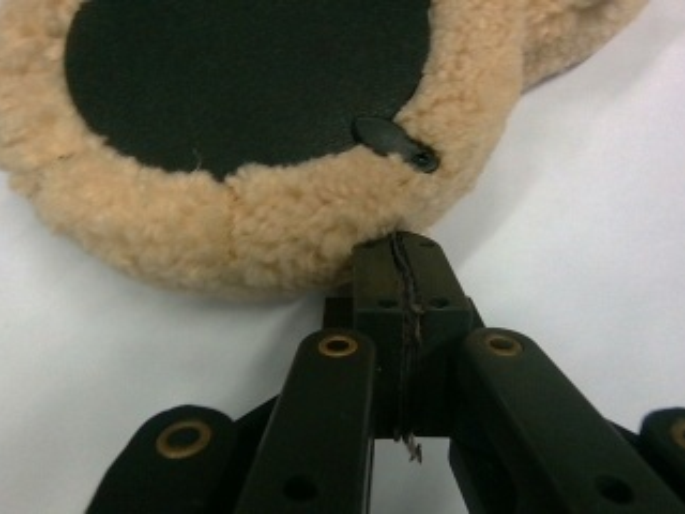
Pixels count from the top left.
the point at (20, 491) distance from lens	0.11 m
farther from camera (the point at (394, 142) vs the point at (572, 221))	the point at (572, 221)
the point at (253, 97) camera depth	0.11 m
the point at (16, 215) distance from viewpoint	0.14 m
